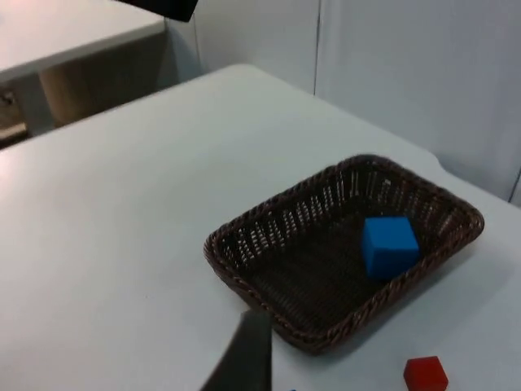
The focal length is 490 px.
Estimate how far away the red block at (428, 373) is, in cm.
45.4
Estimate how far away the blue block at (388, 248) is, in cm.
58.3
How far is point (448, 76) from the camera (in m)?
0.717
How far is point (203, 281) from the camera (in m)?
0.595
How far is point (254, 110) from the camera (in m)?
0.913
